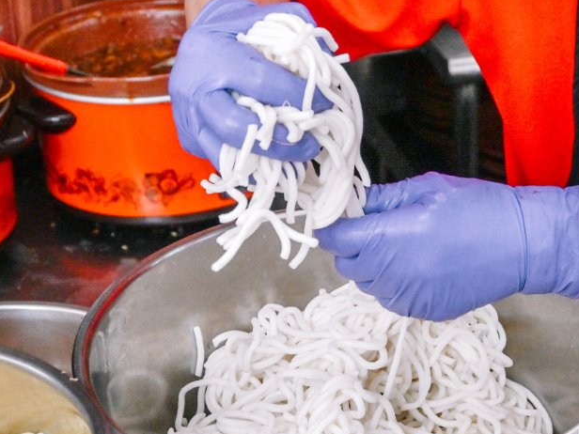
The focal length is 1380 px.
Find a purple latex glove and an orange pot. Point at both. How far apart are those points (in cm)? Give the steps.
Purple latex glove: at (465, 243), depth ≈ 93.9 cm
Orange pot: at (118, 117), depth ≈ 119.7 cm
Gap across the image ≈ 30.7 cm
Depth gap = 119.7 - 93.9 = 25.8 cm
Total distance = √(gap across the image² + depth gap²) = √(30.7² + 25.8²) = 40.1 cm
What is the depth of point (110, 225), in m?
1.293
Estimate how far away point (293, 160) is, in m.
0.889
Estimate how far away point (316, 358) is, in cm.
100.5
